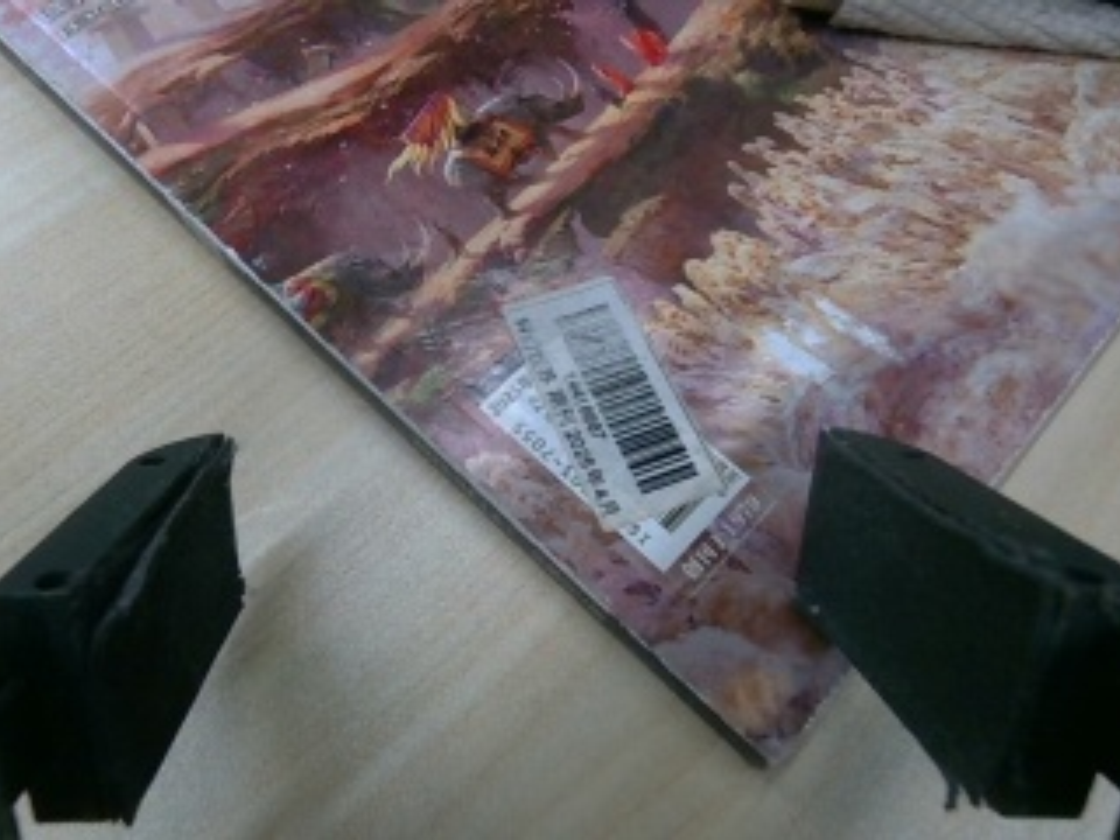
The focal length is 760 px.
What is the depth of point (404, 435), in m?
0.119
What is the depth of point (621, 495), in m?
0.109
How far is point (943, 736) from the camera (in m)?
0.070
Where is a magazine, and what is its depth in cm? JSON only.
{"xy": [656, 232], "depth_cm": 12.9}
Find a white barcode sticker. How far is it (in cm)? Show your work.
Position in the image: (614, 411)
Opposite edges: (546, 297), (668, 509)
Apparent size = √((668 − 546)² + (509 − 297)²) = 245 px
Actual size ≈ 3.9 cm
Distance from the camera = focal length × actual size ÷ apparent size = 760 × 3.9 ÷ 245 = 12.1 cm
